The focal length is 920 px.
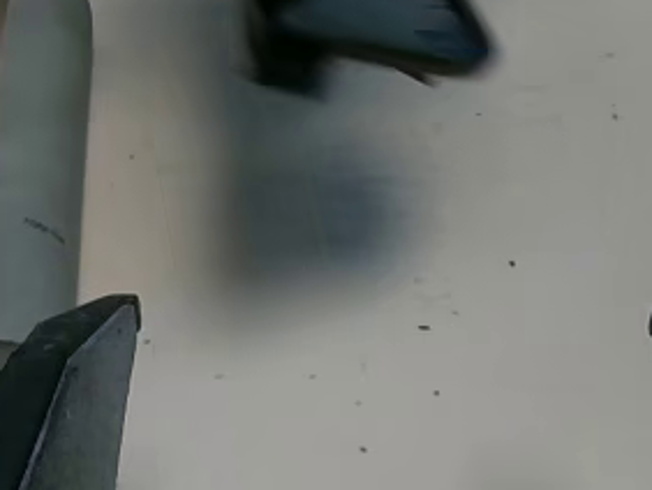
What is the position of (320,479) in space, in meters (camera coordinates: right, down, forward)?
(-0.001, 0.045, 0.172)

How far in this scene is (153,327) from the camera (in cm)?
20.2

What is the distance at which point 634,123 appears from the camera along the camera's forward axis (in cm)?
24.8

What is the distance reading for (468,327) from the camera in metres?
0.198

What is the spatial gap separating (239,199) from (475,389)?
0.082 metres

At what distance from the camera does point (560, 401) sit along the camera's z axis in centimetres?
18.3

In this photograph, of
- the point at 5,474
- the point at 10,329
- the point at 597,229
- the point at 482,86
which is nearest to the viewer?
the point at 5,474

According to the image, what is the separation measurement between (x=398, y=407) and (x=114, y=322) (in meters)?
0.084

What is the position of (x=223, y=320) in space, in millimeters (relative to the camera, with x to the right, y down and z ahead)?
(-23, 17, 203)

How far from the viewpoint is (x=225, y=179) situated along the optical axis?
24.0 centimetres

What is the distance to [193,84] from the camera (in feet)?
0.897

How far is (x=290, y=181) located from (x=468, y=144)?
0.162 feet

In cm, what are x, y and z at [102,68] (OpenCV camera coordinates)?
(-6.9, -5.5, 28.2)

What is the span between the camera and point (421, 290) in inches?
8.15

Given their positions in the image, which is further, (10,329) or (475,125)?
(475,125)

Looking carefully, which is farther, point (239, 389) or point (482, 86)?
point (482, 86)

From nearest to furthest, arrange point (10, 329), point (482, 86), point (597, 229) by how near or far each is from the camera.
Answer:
point (10, 329) < point (597, 229) < point (482, 86)

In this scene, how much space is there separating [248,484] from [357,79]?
0.139m

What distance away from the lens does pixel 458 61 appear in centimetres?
16.1

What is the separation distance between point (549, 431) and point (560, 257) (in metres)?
0.049

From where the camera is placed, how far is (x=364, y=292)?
0.207 meters

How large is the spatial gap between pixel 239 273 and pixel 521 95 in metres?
0.102

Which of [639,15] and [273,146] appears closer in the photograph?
[273,146]
